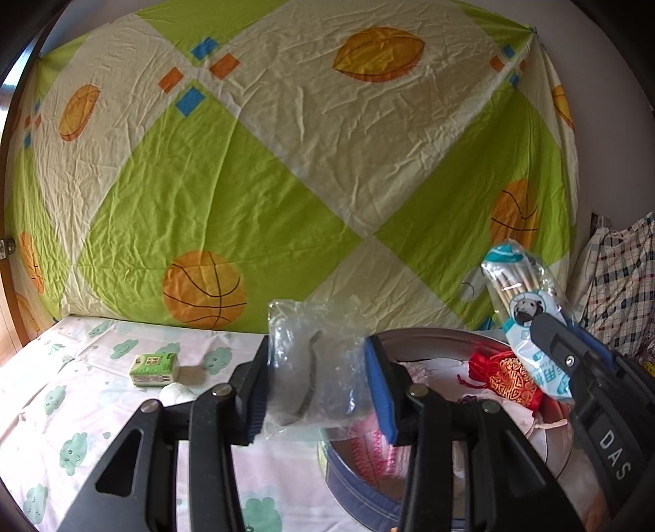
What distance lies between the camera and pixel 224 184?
305 millimetres

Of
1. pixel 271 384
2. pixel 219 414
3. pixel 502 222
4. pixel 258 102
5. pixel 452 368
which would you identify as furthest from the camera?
pixel 502 222

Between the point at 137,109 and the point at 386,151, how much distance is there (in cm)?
39.9

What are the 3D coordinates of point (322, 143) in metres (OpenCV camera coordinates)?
(0.004, -0.180, 0.295)

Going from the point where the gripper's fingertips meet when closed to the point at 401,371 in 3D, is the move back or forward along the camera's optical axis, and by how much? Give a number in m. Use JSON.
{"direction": "back", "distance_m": 0.037}

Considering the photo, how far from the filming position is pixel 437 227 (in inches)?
14.43

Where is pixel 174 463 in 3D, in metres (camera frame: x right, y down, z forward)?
(-0.048, 0.061, 0.055)

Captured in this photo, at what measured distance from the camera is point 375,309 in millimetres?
415

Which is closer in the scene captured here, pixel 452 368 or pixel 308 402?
pixel 308 402

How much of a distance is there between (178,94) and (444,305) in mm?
562

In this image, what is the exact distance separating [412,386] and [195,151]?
36.3cm

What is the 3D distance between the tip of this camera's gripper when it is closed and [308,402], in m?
0.036

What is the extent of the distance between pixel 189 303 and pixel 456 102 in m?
0.543

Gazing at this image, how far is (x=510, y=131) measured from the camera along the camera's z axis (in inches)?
11.69

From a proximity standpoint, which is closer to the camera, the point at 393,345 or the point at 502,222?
the point at 393,345

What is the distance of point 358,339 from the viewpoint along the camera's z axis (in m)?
0.120

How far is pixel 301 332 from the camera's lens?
0.378 feet

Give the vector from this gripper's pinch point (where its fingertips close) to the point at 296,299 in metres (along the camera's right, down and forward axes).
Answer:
(-0.037, -0.004, 0.260)

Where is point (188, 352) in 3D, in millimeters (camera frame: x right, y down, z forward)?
(-210, 116, 350)

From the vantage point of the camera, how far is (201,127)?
0.897 feet

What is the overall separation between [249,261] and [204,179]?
5.29 inches

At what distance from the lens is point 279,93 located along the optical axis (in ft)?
0.875

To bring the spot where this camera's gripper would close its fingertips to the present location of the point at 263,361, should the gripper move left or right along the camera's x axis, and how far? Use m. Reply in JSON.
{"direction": "left", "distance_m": 0.023}

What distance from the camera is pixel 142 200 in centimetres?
29.9

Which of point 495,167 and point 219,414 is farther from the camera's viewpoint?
point 495,167

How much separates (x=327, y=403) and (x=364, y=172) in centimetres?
29.7

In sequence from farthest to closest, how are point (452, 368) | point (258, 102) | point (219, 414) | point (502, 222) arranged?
point (502, 222) > point (452, 368) > point (258, 102) > point (219, 414)
